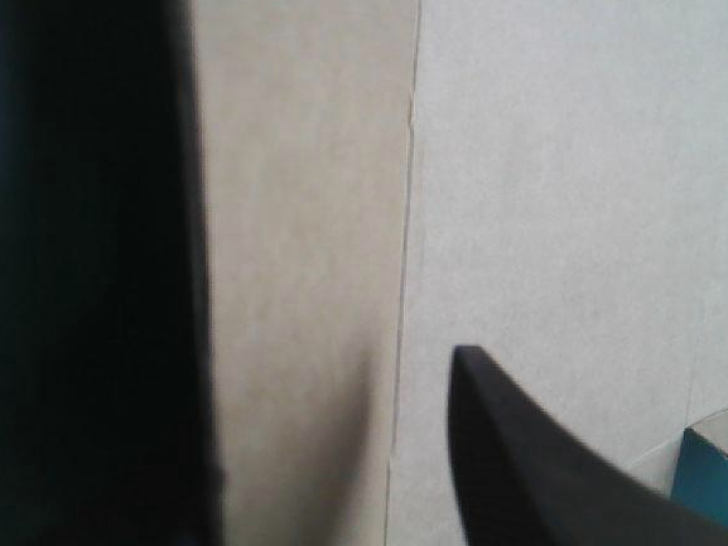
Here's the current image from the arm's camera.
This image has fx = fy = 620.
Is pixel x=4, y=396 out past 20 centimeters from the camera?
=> no
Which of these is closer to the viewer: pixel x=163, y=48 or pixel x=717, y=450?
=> pixel x=163, y=48
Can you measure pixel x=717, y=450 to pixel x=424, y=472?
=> roughly 17.2 centimeters
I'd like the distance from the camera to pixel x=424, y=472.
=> roughly 19.0 centimeters
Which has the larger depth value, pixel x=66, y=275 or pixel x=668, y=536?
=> pixel x=66, y=275
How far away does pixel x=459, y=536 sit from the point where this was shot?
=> roughly 20.8 centimeters
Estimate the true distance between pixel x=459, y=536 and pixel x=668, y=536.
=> roughly 15.7 centimeters
